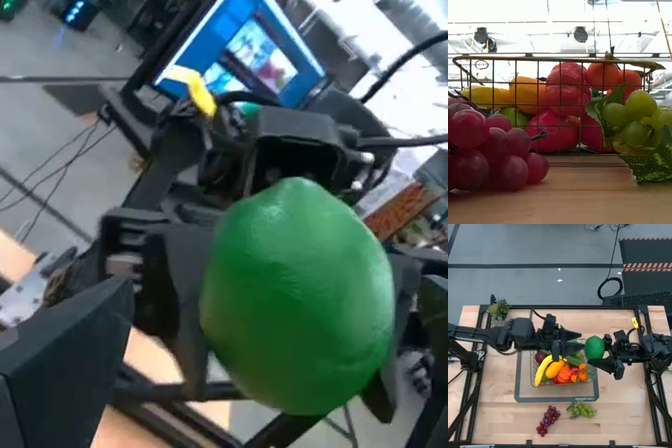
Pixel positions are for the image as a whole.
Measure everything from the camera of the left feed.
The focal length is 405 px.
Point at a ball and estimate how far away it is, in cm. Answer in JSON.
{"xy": [301, 313], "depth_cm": 11.8}
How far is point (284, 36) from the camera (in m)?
1.309
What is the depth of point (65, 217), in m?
2.356
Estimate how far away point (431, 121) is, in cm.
414.6
